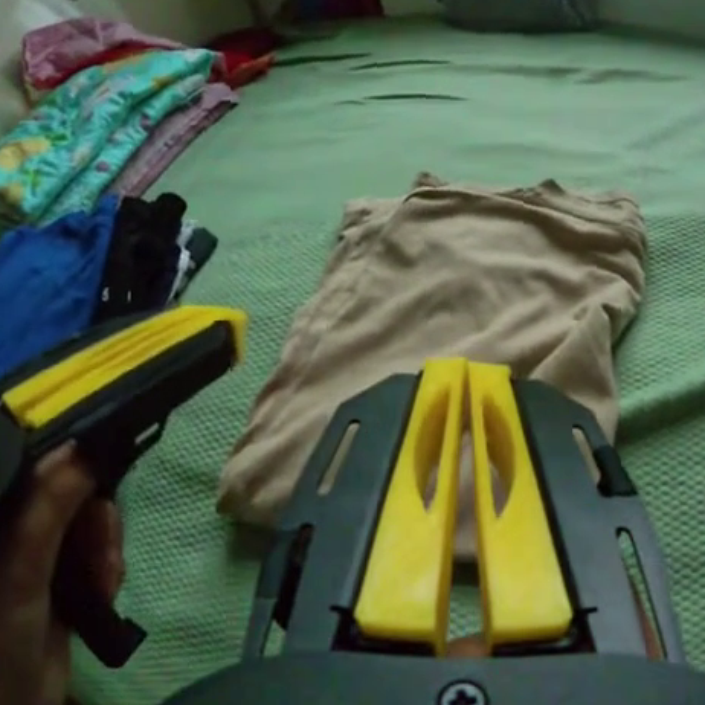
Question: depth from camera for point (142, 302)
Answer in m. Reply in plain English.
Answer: Point (142, 302) appears at a camera distance of 0.397 meters.

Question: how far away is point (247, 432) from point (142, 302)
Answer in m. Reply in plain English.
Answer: Taking depth into account, point (142, 302) and point (247, 432) are 0.181 meters apart.

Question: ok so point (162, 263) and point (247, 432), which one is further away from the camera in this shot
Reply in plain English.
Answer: Of point (162, 263) and point (247, 432), the more distant from the viewpoint is point (162, 263).

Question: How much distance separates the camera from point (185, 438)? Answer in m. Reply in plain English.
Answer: Seen from the camera, point (185, 438) lies at a depth of 0.359 meters.

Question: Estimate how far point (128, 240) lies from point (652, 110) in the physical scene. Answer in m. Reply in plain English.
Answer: Measured in 3D, the distance from point (652, 110) to point (128, 240) is 0.766 meters.

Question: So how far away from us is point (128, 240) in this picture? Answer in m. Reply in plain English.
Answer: The distance from the camera to point (128, 240) is 0.385 meters.

